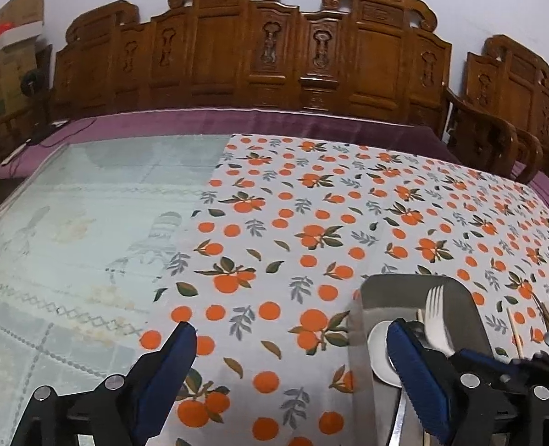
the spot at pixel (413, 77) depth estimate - 103 centimeters
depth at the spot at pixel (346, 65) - 106 centimeters
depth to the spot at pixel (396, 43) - 98 centimeters
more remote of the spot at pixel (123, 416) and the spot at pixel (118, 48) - the spot at pixel (118, 48)
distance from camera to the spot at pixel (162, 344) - 23 centimeters
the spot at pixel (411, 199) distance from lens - 44 centimeters
